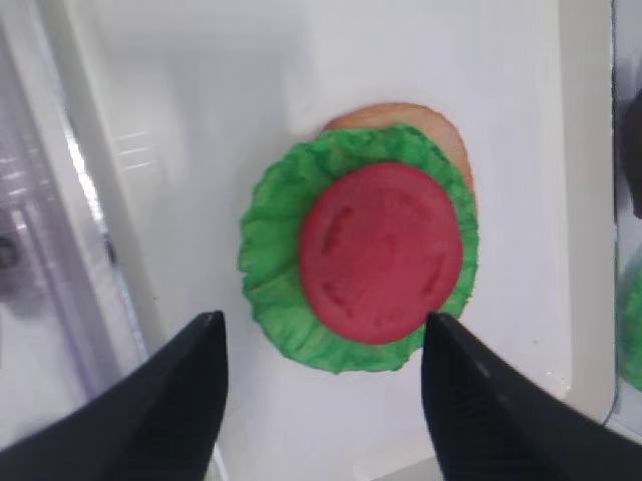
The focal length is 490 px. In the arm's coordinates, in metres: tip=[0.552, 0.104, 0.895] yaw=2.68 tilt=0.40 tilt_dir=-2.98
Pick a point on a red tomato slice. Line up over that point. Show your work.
Red tomato slice: at (382, 248)
Spot straight below the gripper: (254, 256)
Offset right in the image ≈ 0.051 m
Offset up in the image ≈ 0.004 m
Image right, in the arm's axes = (cos(yaw), sin(yaw)) = (cos(2.68), sin(2.68)) = (-0.895, 0.445)
Image up, in the arm's axes = (-sin(yaw), cos(yaw)) = (-0.445, -0.895)
Move = offset right · image right + offset up · image up = 0.051 · (-0.895, 0.445) + 0.004 · (-0.445, -0.895) = (-0.047, 0.019) m
Target = tip + move = (0.552, 0.104) + (-0.047, 0.019) = (0.505, 0.123) m
Length of the move = √((-0.047)² + 0.019²) = 0.051 m
Lined up to begin with (within 0.02 m)? 0.051 ≥ 0.02, so no
